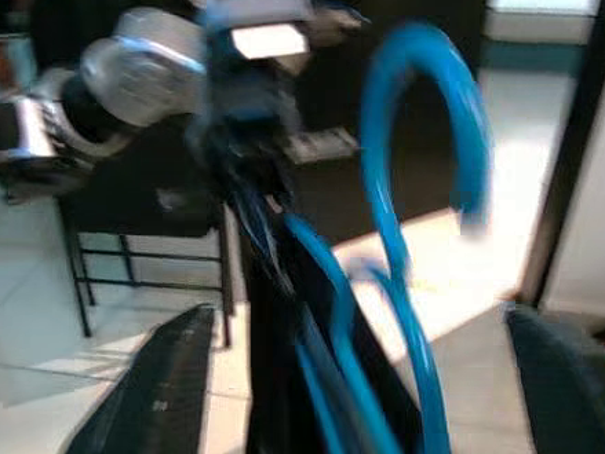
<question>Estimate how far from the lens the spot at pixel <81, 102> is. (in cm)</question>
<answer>About 42 centimeters.</answer>
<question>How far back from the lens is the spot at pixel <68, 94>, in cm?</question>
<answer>About 42 centimeters.</answer>
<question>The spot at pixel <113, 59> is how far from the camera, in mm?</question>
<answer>About 401 millimeters.</answer>
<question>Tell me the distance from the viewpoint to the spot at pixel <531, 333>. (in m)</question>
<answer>About 0.10 meters.</answer>
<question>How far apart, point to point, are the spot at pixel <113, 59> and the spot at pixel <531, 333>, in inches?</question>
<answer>About 15 inches.</answer>
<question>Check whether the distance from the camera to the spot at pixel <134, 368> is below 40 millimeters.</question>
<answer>No.</answer>
